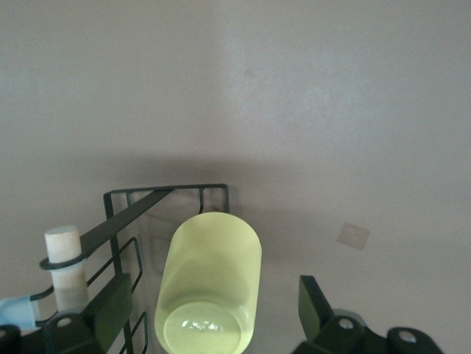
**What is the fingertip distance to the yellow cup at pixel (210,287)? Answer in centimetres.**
0.6 centimetres

